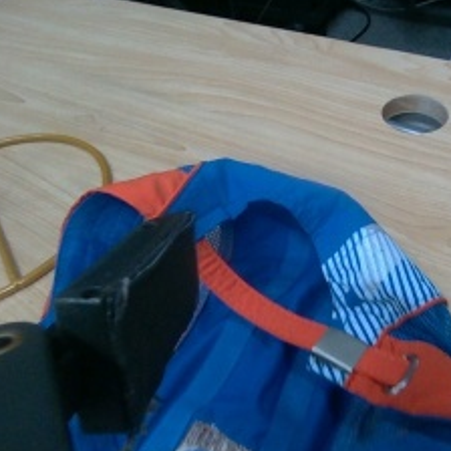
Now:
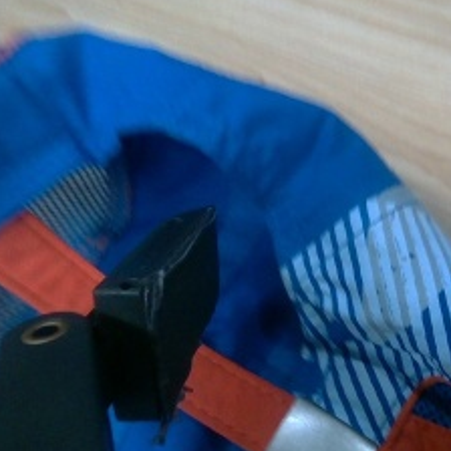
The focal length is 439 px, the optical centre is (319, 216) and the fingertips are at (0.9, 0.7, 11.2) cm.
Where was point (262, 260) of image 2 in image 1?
[313, 263]
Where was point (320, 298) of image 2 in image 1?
[341, 278]
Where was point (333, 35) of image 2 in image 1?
[343, 158]
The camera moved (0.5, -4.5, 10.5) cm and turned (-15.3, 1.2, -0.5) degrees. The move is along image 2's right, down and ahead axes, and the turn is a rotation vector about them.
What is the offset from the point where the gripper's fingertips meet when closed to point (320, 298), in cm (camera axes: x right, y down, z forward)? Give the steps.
Match in image 1: (341, 278)
Lens distortion: small
With the camera's turn undone = (341, 278) rotated by (15.3, -1.2, 0.5) degrees = (332, 160)
Shift in y = 160 - 298 = -138 px
Pixels from centre = 160 - 216 = -56 px
Depth = (focal length * move down - pixels from centre * move ahead) / shift = (439 * (-4.5) - (-56) * 10.5) / (-138) = (-1975.5 - (-588)) / (-138) = -1387.5 / (-138) = 10.1 cm
Right of the camera = (x - centre x) * depth / focal length = (320 - 319) * 10.1 / 439 = 0.0 cm
Down from the camera = (y - centre y) * depth / focal length = (298 - 216) * 10.1 / 439 = 1.9 cm
From the fingertips = (right, down, depth) - fingertips = (0.0, 1.9, 10.1) - (0.9, 0.7, 11.2) = (-0.9, 1.2, -1.1) cm
Would the fingertips close on that exact spot? yes
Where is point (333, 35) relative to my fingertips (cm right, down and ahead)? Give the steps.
Match in image 1: (343, 158)
Lens distortion: small
With the camera's turn undone = (343, 158) rotated by (15.3, -1.2, 0.5) degrees = (336, 32)
Shift in x = 336 - 333 = 3 px, too small to triangulate
Estimated depth: about 17.9 cm
Right of the camera = (x - centre x) * depth / focal length = (333 - 319) * 17.9 / 439 = 0.6 cm
Down from the camera = (y - centre y) * depth / focal length = (35 - 216) * 17.9 / 439 = -7.4 cm
From the fingertips = (right, down, depth) - fingertips = (0.6, -7.4, 17.9) - (0.9, 0.7, 11.2) = (-0.3, -8.1, 6.7) cm
Would the fingertips close on that exact spot? no
